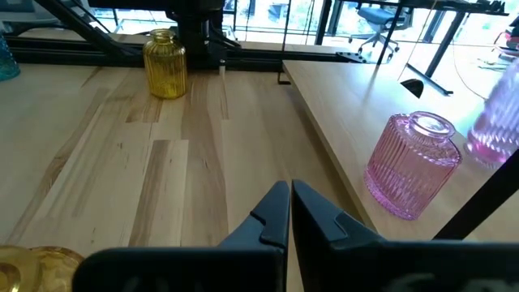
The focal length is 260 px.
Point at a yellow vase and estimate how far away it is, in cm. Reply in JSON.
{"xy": [163, 49], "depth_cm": 37.9}
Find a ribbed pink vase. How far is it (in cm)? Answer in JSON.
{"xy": [415, 159], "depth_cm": 20.0}
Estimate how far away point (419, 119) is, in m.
0.21
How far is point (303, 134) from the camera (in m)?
0.39
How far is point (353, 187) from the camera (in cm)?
25.3
